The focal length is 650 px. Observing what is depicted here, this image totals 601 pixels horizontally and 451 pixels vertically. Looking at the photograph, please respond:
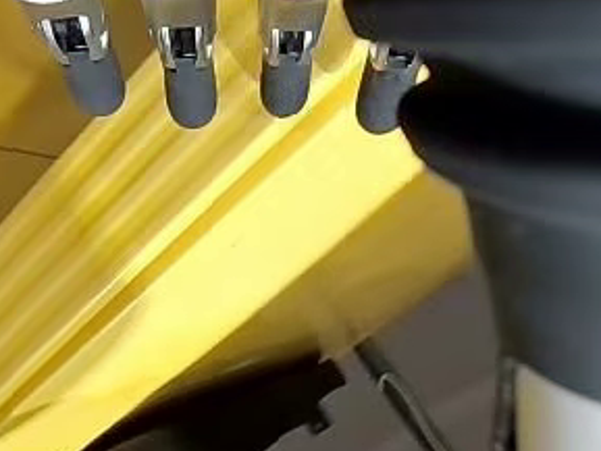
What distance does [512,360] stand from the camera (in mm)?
75

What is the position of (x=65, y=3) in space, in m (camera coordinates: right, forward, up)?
(-0.041, 0.111, 0.039)

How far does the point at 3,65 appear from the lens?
52.2 cm

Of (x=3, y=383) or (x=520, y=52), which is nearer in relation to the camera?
(x=520, y=52)

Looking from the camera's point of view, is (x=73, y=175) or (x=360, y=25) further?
(x=73, y=175)

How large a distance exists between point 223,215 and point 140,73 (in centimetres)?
4.7

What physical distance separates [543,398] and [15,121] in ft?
1.944

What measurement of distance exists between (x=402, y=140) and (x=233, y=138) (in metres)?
0.075

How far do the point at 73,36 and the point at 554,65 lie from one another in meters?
0.098

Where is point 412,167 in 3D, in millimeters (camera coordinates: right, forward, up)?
(43, 262, 23)

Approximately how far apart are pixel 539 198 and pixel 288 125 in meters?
0.120

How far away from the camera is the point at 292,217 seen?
0.711ft

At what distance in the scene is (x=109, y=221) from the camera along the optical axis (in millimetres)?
184

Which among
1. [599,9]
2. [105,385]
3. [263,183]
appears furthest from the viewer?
[105,385]

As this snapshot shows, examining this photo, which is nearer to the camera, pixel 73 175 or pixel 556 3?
pixel 556 3

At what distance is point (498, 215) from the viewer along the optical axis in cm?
6.5

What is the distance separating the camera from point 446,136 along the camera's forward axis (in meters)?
0.065

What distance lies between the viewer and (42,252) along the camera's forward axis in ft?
0.632

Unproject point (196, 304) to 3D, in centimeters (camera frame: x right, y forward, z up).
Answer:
(-3.7, 22.8, -2.8)

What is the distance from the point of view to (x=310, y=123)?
0.579ft

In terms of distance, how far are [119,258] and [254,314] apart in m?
0.117

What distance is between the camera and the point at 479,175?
0.062 m

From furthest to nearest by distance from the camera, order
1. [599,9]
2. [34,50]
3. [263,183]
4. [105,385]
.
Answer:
[34,50] > [105,385] > [263,183] > [599,9]
